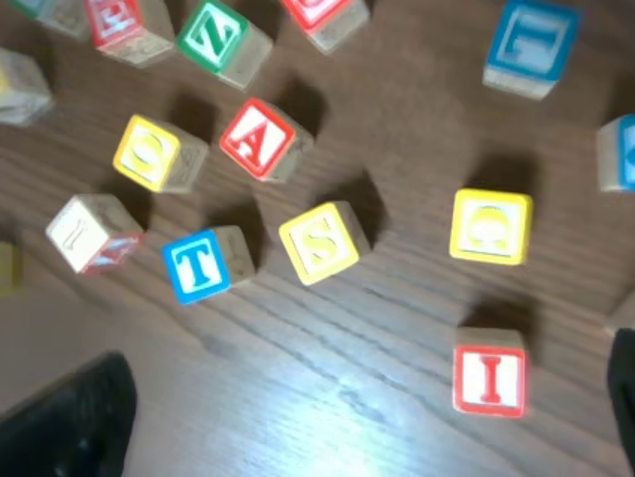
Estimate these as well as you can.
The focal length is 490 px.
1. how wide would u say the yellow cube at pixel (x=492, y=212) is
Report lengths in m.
0.031 metres.
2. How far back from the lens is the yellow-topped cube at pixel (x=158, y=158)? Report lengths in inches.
9.4 inches.
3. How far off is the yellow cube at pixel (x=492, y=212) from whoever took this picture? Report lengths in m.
0.204 metres.
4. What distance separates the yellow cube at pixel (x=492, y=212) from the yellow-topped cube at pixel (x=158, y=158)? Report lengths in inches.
6.4 inches.
